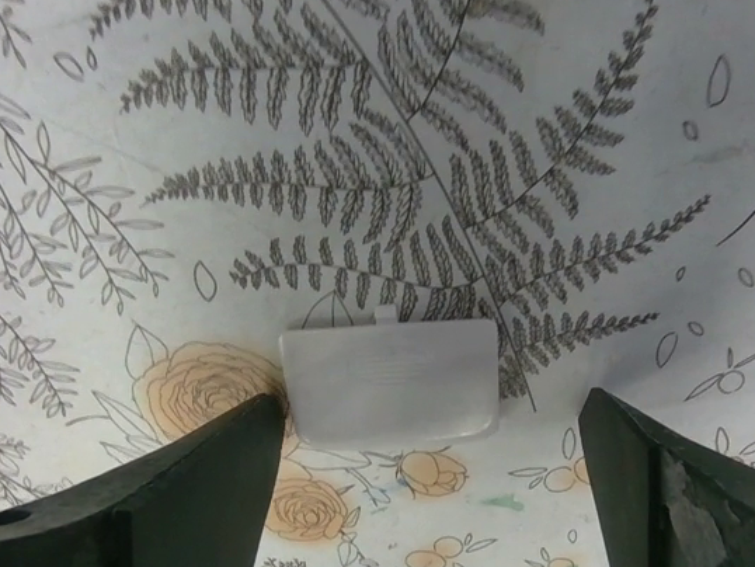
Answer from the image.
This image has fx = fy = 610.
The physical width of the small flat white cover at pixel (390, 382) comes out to 51 mm.
